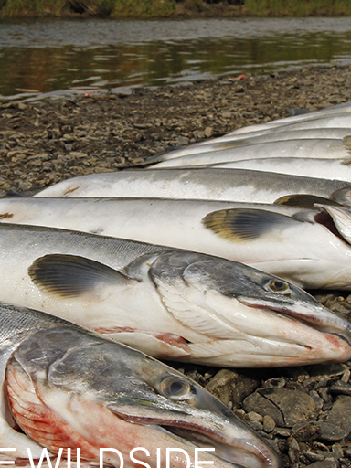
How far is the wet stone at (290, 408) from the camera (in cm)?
51.6
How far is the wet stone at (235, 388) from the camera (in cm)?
53.7
